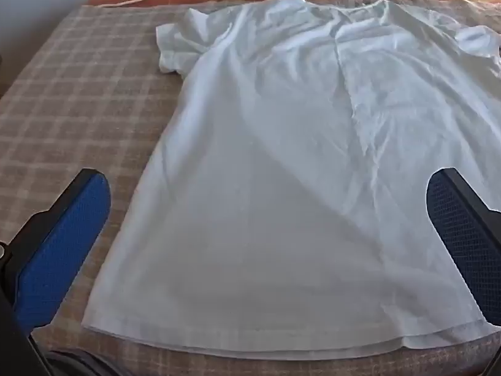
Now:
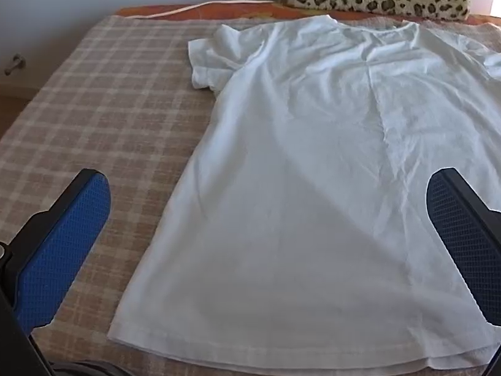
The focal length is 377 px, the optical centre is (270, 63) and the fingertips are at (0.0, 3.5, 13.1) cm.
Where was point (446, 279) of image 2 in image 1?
[421, 255]
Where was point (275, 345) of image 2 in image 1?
[248, 327]
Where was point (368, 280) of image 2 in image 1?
[340, 258]
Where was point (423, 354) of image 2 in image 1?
[398, 333]
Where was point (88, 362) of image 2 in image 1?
[64, 351]
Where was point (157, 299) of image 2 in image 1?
[129, 285]
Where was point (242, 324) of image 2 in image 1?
[214, 306]
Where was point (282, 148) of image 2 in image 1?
[250, 129]
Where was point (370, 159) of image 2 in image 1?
[339, 136]
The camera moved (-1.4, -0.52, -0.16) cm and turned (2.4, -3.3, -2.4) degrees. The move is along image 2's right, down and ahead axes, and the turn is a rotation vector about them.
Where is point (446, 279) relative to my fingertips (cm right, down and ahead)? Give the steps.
In image 1: (421, 255)
Lens distortion: too large to triangulate
Depth by eye ≈ 22.8 cm
Right of the camera ≈ 13.3 cm
Down from the camera ≈ 16.3 cm
From the fingertips = (right, down, depth) - fingertips = (13.3, 16.3, 22.8) - (0.0, 3.5, 13.1) = (13.3, 12.8, 9.7) cm
Would closing now pinch that exact spot? no
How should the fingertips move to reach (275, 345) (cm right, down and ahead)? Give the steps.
In image 1: (248, 327)
Lens distortion: too large to triangulate
Depth by eye ≈ 19.9 cm
Right of the camera ≈ 0.3 cm
Down from the camera ≈ 18.7 cm
From the fingertips = (right, down, depth) - fingertips = (0.3, 18.7, 19.9) - (0.0, 3.5, 13.1) = (0.3, 15.2, 6.8) cm
Would closing now pinch that exact spot? no
